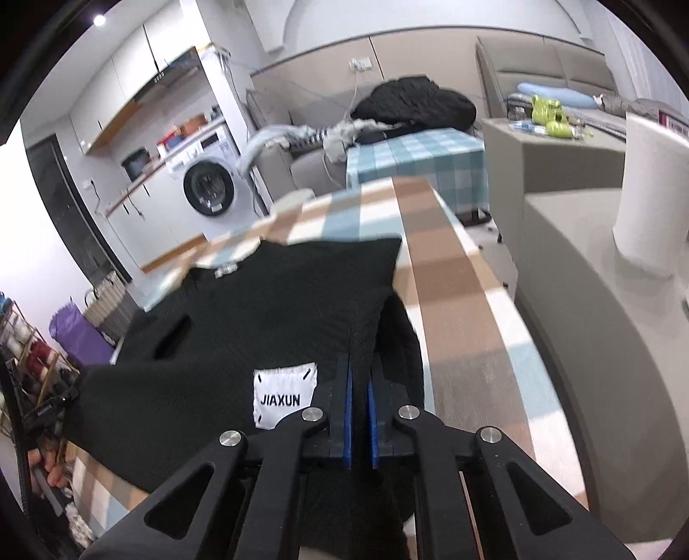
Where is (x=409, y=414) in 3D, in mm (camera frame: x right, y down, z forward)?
(18, 37, 77)

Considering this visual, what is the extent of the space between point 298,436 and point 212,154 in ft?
7.32

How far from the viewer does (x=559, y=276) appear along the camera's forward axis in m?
0.22

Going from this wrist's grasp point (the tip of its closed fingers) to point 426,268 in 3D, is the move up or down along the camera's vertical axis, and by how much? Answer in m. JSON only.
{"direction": "up", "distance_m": 0.070}

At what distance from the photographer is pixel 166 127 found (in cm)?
182.0

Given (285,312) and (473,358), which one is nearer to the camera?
(473,358)

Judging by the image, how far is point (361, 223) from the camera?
1.399 feet

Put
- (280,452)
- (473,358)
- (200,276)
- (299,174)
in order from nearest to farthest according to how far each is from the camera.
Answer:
1. (280,452)
2. (473,358)
3. (200,276)
4. (299,174)

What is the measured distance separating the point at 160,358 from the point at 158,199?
7.878 ft

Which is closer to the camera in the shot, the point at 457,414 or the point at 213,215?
the point at 457,414

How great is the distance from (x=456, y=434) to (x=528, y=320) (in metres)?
0.33

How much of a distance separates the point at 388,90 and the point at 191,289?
1.76 m

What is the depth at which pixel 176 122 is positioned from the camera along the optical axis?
181.1cm

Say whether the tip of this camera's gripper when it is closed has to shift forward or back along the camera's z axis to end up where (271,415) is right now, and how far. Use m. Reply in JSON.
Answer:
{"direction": "forward", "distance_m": 0.059}

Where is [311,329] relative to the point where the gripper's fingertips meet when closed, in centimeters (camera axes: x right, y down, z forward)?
(-4.3, -0.5, 12.6)

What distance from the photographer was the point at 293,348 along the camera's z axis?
0.24m

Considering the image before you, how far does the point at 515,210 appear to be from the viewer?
0.61m

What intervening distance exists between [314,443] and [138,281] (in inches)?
130.14

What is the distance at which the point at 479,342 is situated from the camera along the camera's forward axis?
20.6 centimetres

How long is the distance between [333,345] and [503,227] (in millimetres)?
834

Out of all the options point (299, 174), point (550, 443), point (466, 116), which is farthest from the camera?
point (299, 174)

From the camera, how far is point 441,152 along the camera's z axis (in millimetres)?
924

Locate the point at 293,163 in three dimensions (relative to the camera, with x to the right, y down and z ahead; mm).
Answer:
(-418, -926, 1616)

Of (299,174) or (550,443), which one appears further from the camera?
(299,174)

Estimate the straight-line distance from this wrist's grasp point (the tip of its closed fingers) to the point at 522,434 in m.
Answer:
0.13

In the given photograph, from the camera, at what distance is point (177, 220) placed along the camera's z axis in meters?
2.00

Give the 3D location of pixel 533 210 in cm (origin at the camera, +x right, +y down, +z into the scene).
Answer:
(21.0, -10.1, 24.2)
